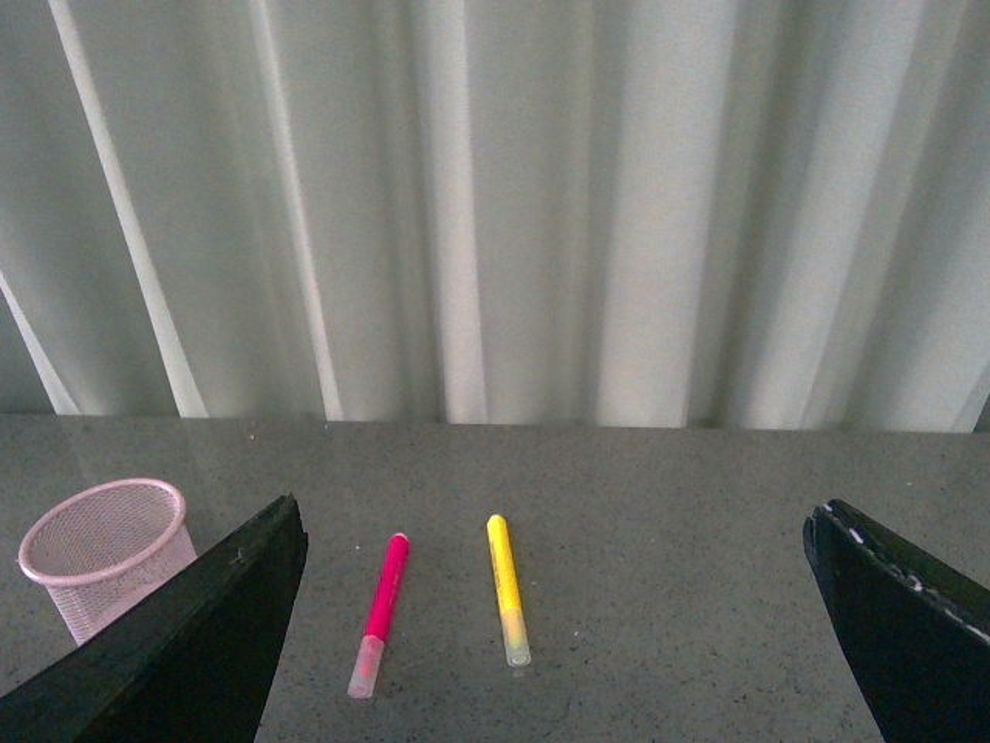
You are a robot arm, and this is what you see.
Input: From the wrist camera, does the pink pen show up left or right of the gripper?
Output: left
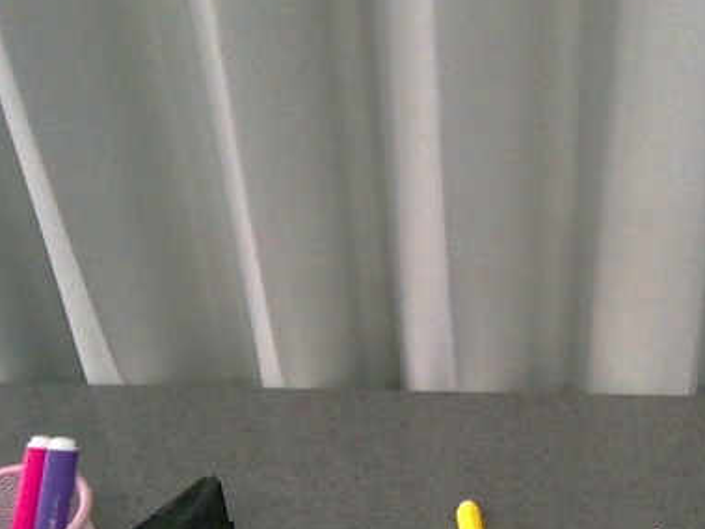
Input: From the wrist camera, does the purple pen show up left or right of the gripper?
Output: left
